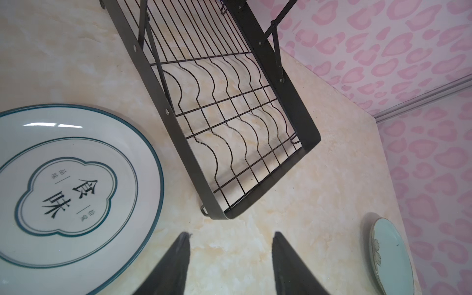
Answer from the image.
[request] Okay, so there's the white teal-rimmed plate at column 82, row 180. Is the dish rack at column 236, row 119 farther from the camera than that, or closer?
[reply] Farther.
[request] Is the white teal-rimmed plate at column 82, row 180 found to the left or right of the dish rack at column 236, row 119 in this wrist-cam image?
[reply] Left.
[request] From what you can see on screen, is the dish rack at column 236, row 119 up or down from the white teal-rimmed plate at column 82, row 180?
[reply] Up.
